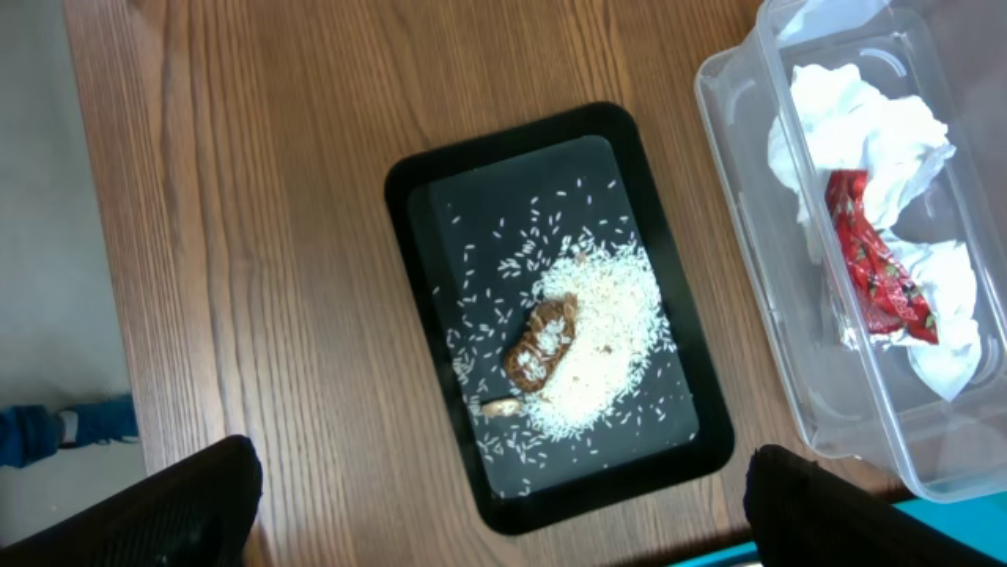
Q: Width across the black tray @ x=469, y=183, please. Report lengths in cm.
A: 19.9 centimeters.
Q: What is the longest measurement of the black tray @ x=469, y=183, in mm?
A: 287 millimeters.
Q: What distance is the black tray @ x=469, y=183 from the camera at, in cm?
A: 39.6 centimeters.
